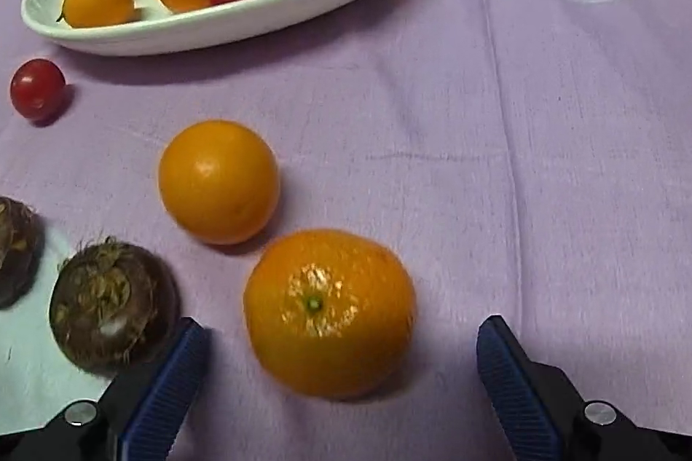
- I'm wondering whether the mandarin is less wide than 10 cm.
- Yep
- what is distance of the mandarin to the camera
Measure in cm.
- About 9.7 cm
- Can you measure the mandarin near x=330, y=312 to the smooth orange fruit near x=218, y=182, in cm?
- About 4.9 cm
